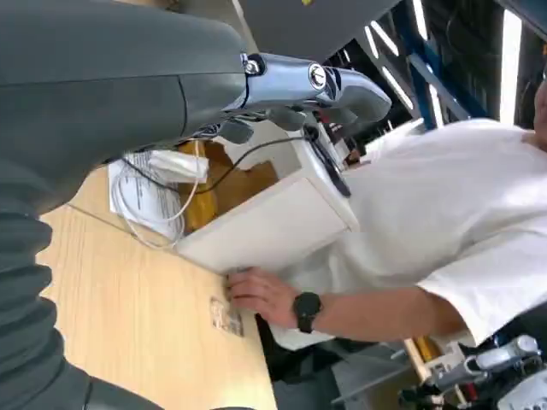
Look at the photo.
nearer the camera, the point at x=467, y=196 or the point at x=432, y=310: The point at x=432, y=310
viewer distance to the point at x=485, y=233: 60 cm
less depth (the point at x=393, y=278 vs the point at x=543, y=207): The point at x=543, y=207
the point at x=527, y=270 camera range: 52 cm
the point at x=513, y=169 z distance from camera: 63 cm
distance the point at x=527, y=270 to the point at x=485, y=233: 9 cm
